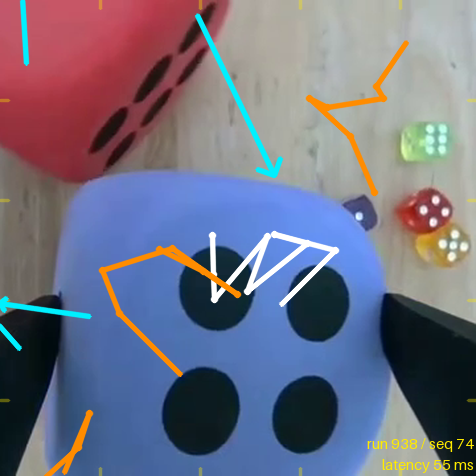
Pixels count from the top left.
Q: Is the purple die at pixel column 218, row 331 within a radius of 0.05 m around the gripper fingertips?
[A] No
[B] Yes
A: [B]
